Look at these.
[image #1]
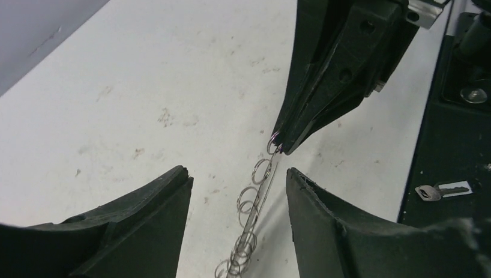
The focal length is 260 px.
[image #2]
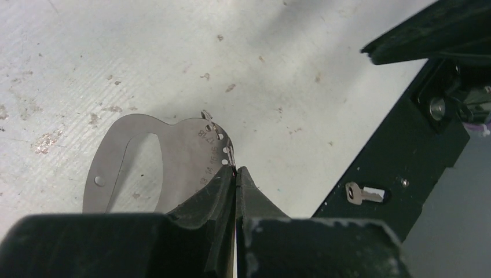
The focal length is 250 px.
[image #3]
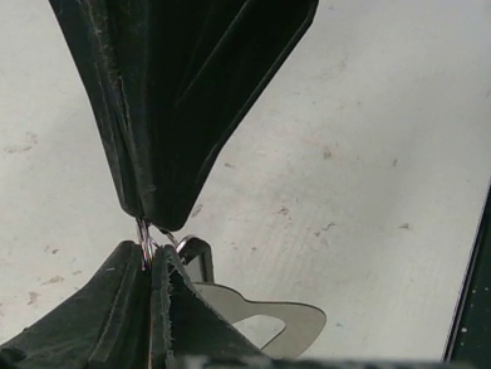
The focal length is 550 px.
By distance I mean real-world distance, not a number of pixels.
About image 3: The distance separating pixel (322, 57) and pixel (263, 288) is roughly 20.8 centimetres.
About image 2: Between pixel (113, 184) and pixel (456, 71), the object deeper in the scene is pixel (456, 71).
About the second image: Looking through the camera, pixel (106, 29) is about 18.9 centimetres away.
